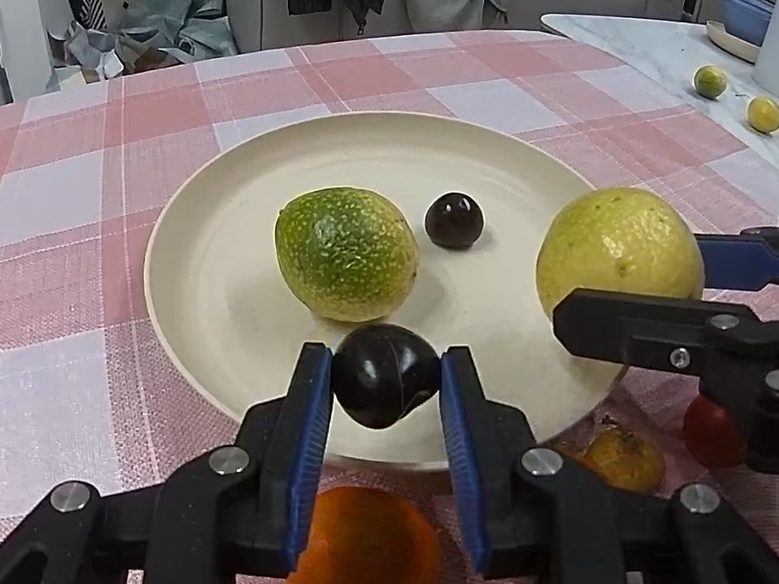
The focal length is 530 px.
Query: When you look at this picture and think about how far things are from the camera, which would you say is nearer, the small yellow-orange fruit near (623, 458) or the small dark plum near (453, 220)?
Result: the small yellow-orange fruit
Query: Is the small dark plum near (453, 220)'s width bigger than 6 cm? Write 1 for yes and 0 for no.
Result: 0
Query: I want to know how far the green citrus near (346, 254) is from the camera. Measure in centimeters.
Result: 18 cm
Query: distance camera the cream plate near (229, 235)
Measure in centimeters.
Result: 23 cm
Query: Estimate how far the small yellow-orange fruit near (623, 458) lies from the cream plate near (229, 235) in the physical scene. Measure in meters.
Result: 0.18 m
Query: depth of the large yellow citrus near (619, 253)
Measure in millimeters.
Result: 140 mm
